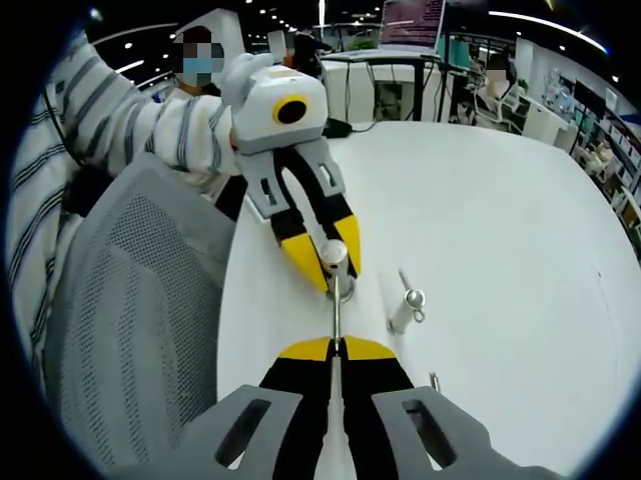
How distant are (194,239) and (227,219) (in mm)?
67

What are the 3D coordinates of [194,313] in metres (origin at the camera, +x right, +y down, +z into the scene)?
(-0.141, 0.072, 0.180)

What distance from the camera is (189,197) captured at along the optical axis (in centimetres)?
20.9

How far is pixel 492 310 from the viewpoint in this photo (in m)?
0.157

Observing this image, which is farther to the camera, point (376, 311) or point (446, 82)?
point (446, 82)

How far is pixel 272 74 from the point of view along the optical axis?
0.112 m

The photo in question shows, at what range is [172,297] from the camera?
164 mm

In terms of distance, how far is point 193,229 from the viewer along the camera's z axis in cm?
20.7

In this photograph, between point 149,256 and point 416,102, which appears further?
point 416,102

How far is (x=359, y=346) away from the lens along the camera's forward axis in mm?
99

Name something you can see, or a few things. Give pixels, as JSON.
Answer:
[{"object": "thin cotter pin", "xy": [338, 318]}]

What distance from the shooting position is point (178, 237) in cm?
18.6

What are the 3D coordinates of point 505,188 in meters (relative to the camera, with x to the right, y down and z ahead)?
(0.294, -0.095, 0.259)

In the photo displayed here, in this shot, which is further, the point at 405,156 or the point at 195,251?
the point at 405,156

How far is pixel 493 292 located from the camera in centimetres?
16.8

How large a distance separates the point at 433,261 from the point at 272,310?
0.165 meters

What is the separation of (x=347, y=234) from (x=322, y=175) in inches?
2.16

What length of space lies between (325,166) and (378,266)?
0.107 m
